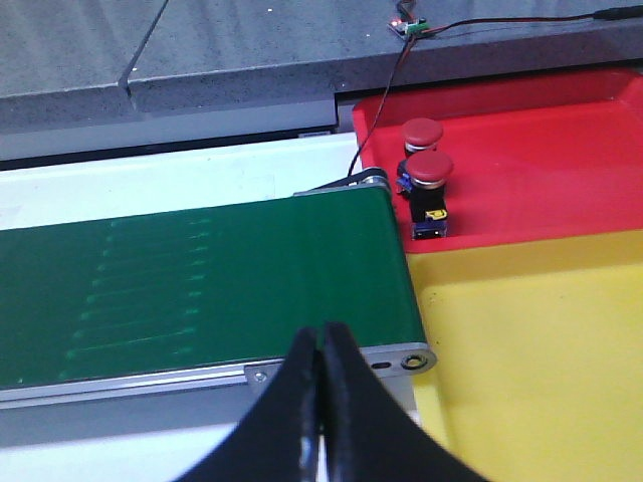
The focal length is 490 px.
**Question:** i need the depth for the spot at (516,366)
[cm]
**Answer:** 34.8 cm, roughly.

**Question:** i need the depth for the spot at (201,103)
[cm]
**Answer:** 54.9 cm, roughly.

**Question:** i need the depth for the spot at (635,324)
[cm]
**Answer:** 36.1 cm, roughly.

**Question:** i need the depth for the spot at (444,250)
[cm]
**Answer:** 39.3 cm, roughly.

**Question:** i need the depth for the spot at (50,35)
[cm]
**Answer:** 65.5 cm, roughly.

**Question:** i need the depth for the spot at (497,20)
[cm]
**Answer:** 53.8 cm, roughly.

